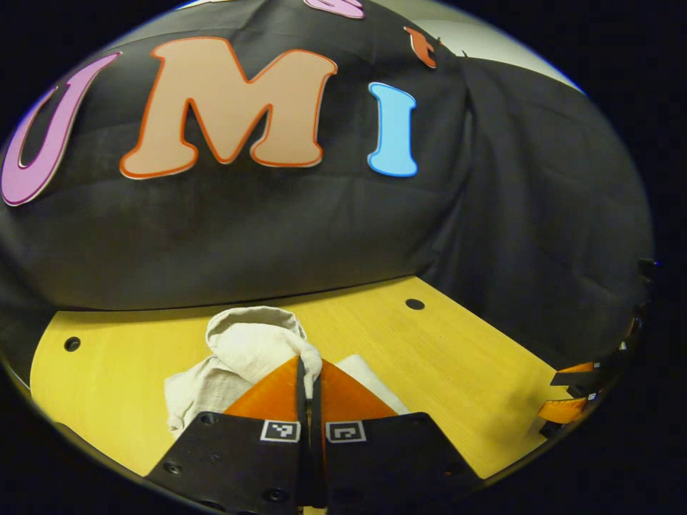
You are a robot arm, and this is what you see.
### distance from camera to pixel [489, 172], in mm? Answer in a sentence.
From the lens, pixel [489, 172] is about 719 millimeters away.

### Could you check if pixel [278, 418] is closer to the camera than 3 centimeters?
nope

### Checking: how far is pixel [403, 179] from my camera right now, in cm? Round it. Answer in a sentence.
Along the camera's viewing axis, pixel [403, 179] is 50 centimeters out.

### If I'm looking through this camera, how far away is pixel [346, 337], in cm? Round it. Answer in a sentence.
The camera sees pixel [346, 337] at a depth of 43 centimeters.

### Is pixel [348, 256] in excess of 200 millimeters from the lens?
yep

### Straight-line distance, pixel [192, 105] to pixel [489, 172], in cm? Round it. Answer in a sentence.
Measured point to point, pixel [192, 105] and pixel [489, 172] are 96 centimeters apart.

